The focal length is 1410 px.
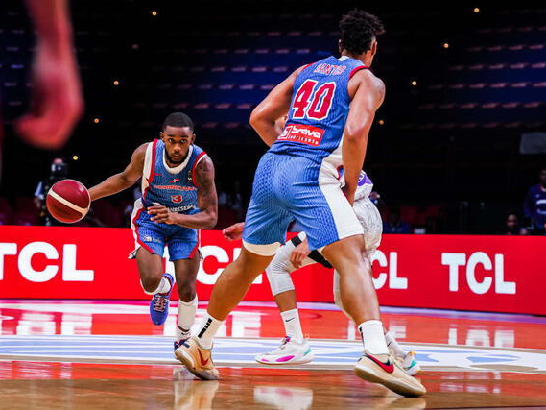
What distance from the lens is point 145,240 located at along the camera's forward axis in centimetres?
917

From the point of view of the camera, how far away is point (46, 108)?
2.65 meters

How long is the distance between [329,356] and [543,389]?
2.60 m

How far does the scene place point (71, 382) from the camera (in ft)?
21.0

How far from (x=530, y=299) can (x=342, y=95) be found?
30.8 ft

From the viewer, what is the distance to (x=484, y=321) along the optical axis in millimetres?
14513

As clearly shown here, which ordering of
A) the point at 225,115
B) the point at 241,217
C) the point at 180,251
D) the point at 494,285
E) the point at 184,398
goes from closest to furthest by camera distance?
the point at 184,398, the point at 180,251, the point at 494,285, the point at 241,217, the point at 225,115

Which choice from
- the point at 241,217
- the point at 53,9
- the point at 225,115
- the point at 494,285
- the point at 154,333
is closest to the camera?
the point at 53,9

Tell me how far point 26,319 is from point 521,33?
14.6 m

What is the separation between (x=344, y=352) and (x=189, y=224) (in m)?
1.55

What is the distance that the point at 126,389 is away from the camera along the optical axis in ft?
20.1

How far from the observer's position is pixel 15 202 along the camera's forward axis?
79.2 ft

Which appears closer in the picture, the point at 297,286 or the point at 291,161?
the point at 291,161

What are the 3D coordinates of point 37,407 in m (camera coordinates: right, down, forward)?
(-0.87, 0.75, 5.22)

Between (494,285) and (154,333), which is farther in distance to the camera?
(494,285)

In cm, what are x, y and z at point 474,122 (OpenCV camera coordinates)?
(359, -147, 2517)

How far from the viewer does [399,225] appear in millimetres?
20209

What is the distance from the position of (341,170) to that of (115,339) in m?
4.18

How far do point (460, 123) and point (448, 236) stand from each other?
9370 mm

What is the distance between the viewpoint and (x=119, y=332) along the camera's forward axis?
11.2 meters

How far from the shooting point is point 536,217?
19254 mm

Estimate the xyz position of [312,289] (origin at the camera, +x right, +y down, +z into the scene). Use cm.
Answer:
(48, 103, 1728)

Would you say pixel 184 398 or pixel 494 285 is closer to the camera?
pixel 184 398
